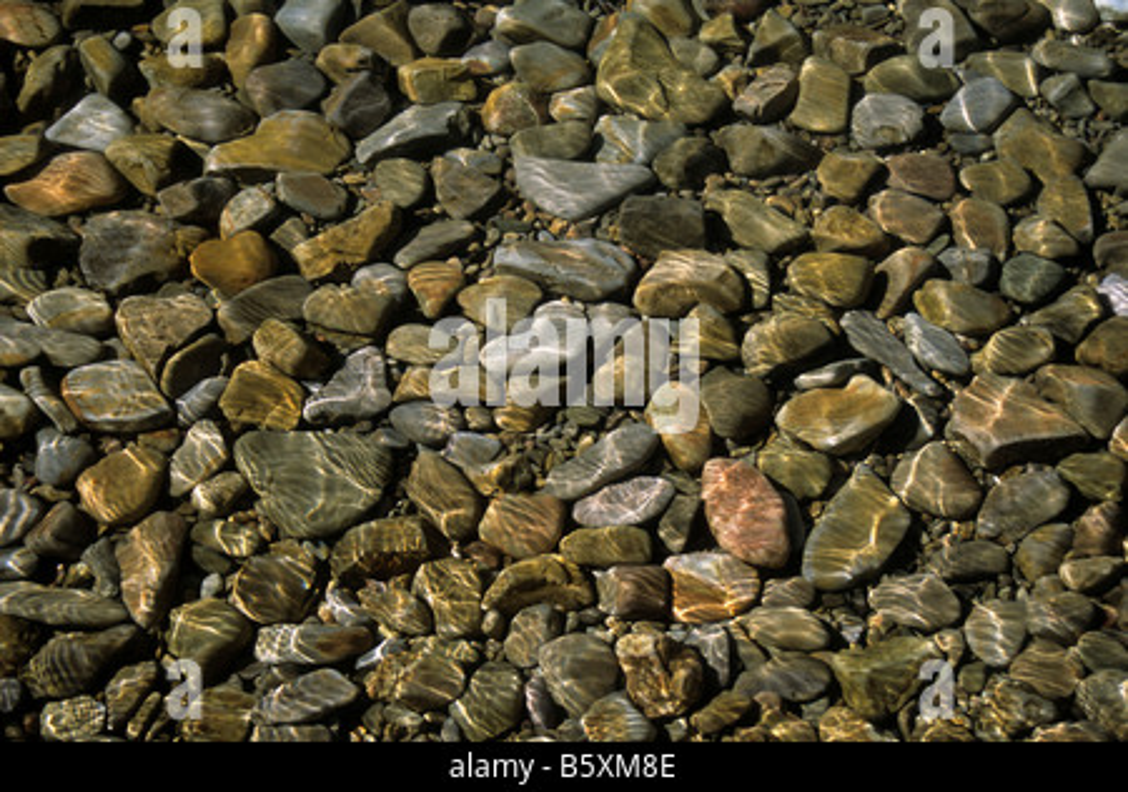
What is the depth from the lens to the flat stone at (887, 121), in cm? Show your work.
Edge pixels: (850, 121), (924, 121)
Real size parallel to the image plane: about 28.7 cm
Apparent size = 924 - 850 = 74 px
Focal length: about 920 px
Distance from the camera = focal length * real size / apparent size = 920 * 28.7 / 74 = 356.8 cm
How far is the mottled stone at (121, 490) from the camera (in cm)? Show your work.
Edge pixels: (75, 484), (163, 484)
Real size parallel to the image plane: about 28.4 cm
Apparent size = 163 - 75 = 88 px
Distance from the camera = focal length * real size / apparent size = 920 * 28.4 / 88 = 296.9 cm
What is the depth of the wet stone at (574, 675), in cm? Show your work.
Edge pixels: (545, 644), (586, 711)
Real size parallel to the image plane: about 22.7 cm
Apparent size = sqrt((586 - 545)^2 + (711 - 644)^2) = 79 px
Distance from the camera = focal length * real size / apparent size = 920 * 22.7 / 79 = 264.4 cm
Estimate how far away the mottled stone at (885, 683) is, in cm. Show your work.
Edge pixels: (837, 681), (940, 654)
Real size parallel to the image plane: about 30.2 cm
Apparent size = sqrt((940 - 837)^2 + (681 - 654)^2) = 106 px
Distance from the camera = focal length * real size / apparent size = 920 * 30.2 / 106 = 262.1 cm
